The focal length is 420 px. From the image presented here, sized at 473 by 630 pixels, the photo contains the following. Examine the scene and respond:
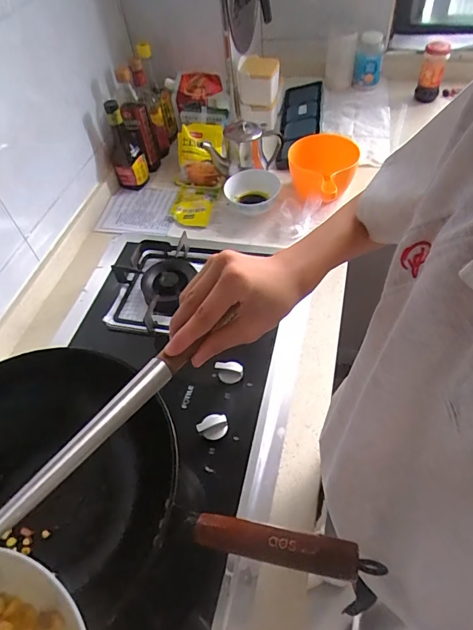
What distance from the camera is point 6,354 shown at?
2.501ft

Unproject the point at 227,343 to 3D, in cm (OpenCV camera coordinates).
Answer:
(-0.8, 2.5, 36.1)

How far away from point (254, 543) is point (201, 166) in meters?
0.86

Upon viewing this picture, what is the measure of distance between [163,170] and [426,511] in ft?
3.33

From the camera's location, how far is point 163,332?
30.14 inches

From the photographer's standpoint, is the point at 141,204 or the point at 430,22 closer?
the point at 141,204

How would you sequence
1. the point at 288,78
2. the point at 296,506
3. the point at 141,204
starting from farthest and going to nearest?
the point at 288,78, the point at 141,204, the point at 296,506

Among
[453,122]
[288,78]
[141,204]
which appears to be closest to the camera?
[453,122]

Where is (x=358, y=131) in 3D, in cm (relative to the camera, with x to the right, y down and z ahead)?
(32.7, -49.4, 113.4)

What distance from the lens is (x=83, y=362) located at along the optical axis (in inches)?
21.96

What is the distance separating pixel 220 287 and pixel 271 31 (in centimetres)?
114.8

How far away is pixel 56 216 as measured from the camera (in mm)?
906

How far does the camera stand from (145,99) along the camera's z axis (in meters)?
1.01

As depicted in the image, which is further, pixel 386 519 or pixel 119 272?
pixel 119 272

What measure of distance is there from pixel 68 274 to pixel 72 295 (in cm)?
4.4

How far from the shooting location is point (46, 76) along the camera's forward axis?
2.745ft

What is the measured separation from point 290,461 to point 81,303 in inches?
19.81

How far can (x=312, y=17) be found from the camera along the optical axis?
4.099ft

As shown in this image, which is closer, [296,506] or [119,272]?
[296,506]

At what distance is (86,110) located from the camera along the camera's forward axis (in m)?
0.95

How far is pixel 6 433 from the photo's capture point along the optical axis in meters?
0.53

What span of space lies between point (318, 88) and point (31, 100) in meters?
0.78

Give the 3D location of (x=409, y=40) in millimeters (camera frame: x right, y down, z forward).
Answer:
(521, -830, 1274)
